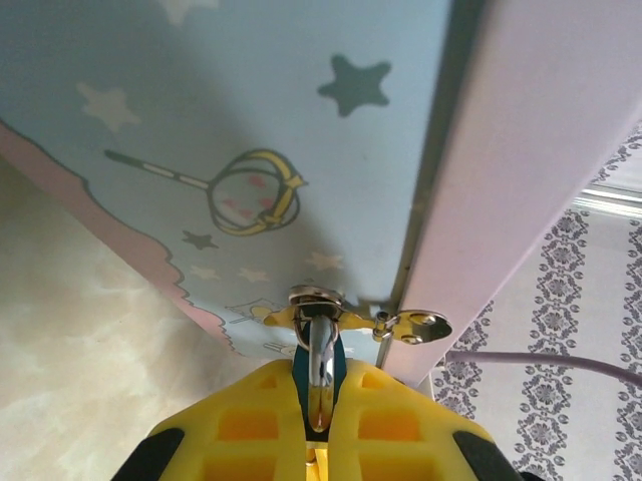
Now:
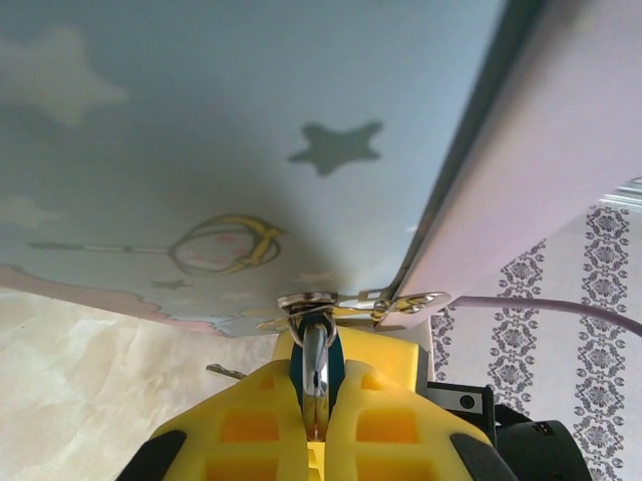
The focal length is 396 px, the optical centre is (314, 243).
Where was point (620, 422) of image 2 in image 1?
out of view
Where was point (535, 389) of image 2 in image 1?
[572, 411]
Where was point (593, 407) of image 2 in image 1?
[637, 434]
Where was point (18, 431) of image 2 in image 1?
[110, 418]
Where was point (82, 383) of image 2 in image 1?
[159, 377]
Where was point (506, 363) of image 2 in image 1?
[541, 382]
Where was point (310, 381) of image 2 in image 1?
moved
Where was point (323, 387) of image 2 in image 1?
moved
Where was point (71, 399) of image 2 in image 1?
[150, 392]
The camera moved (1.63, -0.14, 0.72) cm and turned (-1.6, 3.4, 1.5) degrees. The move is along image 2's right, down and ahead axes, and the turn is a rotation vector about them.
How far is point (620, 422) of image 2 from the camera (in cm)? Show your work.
Same point in image 1: out of view, so can't triangulate
Depth by eye ≈ 60.5 cm
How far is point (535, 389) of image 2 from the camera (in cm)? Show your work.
Same point in image 1: (572, 411)
Lens distortion: small
Without the rotation = (572, 411) rotated by (1.6, -3.4, -1.5) degrees = (541, 386)
Shift in x = 541 - 535 = 6 px, too small to triangulate
Depth by eye ≈ 63.0 cm
